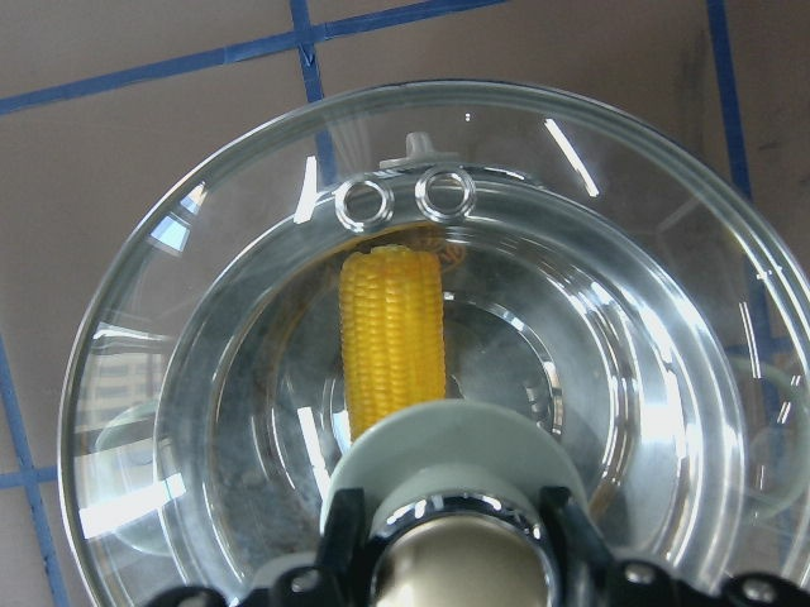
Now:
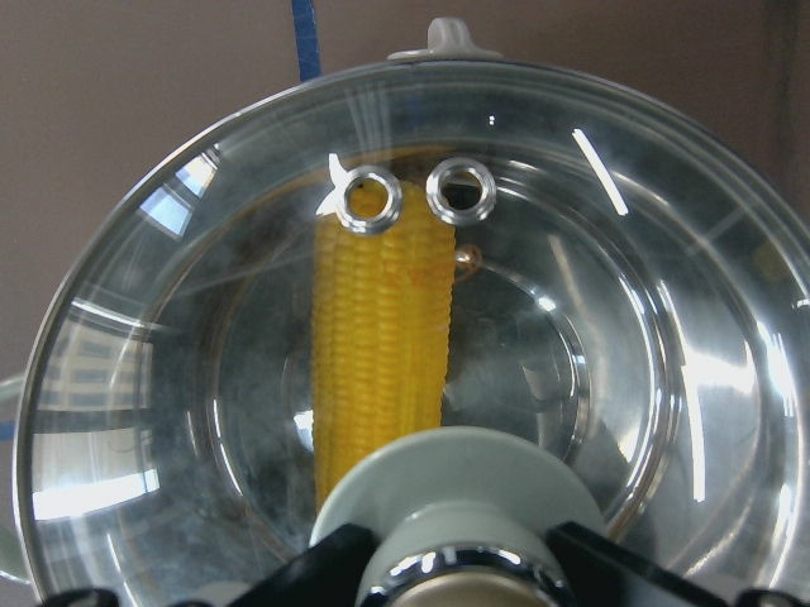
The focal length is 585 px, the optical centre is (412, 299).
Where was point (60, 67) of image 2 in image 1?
[142, 178]
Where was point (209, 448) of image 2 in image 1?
[272, 456]
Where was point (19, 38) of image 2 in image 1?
[111, 159]
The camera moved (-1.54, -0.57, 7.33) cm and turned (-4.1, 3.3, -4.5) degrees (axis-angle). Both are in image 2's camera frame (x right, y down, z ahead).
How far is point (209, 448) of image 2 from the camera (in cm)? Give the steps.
Same point in image 1: (272, 456)
Lens distortion: small
Without the rotation = (272, 456) rotated by (4.1, -3.3, 4.5) degrees = (228, 401)
Parallax in y = 401 − 448 = -47 px
Pixels from centre = 401 − 299 = 102 px
Depth = (focal length × move down − pixels from centre × move ahead) ÷ parallax = (585 × (-0.57) − 102 × 7.33) ÷ (-47) = (-333.45 − 747.66) ÷ (-47) = -1081.11 ÷ (-47) = 23.0 cm
